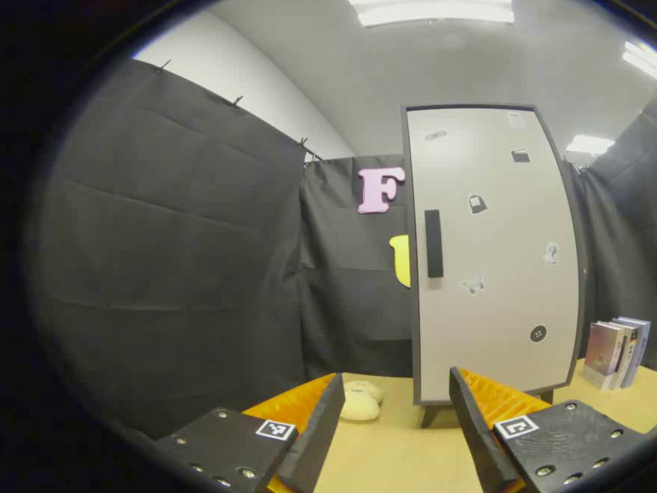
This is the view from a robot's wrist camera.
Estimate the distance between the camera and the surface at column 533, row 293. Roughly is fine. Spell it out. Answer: thirty-four centimetres
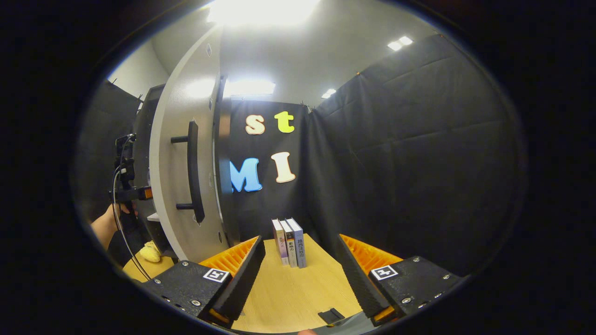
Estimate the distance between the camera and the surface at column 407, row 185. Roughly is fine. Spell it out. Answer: fifty-one centimetres
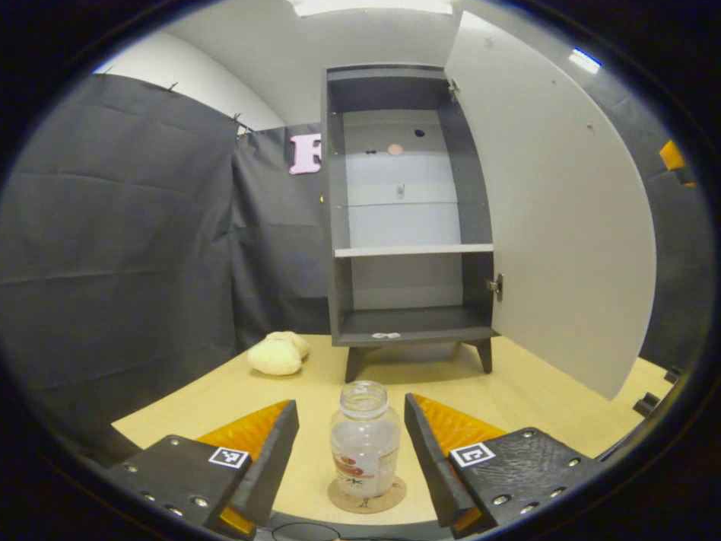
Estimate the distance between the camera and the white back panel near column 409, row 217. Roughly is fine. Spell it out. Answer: seventy-nine centimetres
